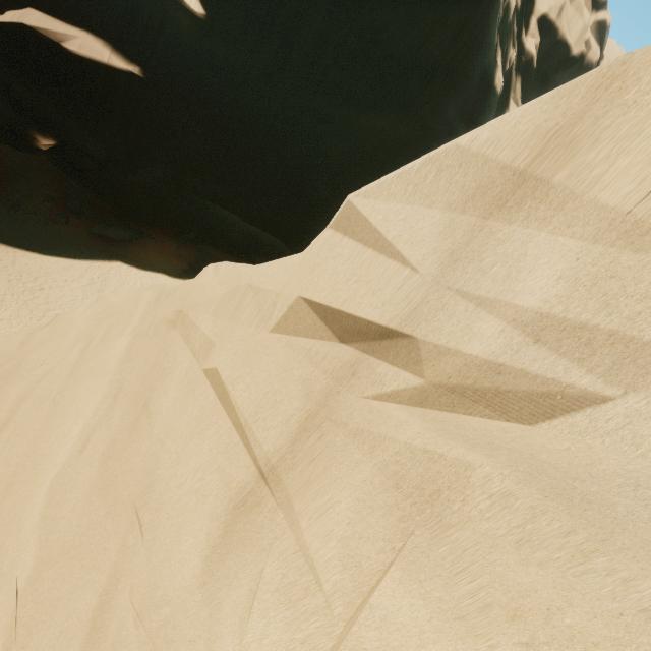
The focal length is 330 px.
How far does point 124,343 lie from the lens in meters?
6.68

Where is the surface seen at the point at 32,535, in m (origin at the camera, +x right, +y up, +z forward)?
(-4.43, -3.17, 4.91)

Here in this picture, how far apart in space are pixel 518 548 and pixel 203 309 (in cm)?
442

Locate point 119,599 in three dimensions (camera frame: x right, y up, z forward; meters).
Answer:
(-2.53, -3.37, 4.00)

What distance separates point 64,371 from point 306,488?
7254 mm

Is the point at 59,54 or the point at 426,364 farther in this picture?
the point at 59,54

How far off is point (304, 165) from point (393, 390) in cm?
3237

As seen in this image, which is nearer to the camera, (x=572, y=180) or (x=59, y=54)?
(x=572, y=180)

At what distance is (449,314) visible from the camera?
2.10m

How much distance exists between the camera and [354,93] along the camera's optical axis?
28.0m

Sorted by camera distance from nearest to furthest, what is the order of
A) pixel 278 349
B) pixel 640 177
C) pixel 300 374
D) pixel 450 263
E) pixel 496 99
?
pixel 640 177, pixel 450 263, pixel 300 374, pixel 278 349, pixel 496 99

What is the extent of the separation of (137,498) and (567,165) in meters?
5.70

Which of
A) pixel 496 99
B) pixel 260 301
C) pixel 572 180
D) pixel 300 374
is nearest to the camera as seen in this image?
pixel 572 180

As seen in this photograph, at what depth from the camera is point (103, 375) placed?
6.31 meters

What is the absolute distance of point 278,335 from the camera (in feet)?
12.1

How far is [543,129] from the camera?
6.23 feet

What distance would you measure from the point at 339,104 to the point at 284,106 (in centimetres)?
480

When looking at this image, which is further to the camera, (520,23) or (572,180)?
(520,23)

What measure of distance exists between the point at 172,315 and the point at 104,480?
2693 millimetres

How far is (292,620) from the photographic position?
225 cm

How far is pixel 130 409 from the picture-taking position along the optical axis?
5.57 m

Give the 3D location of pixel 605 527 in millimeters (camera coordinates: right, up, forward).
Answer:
(1111, -800, 1290)

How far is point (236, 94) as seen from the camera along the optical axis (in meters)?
24.8
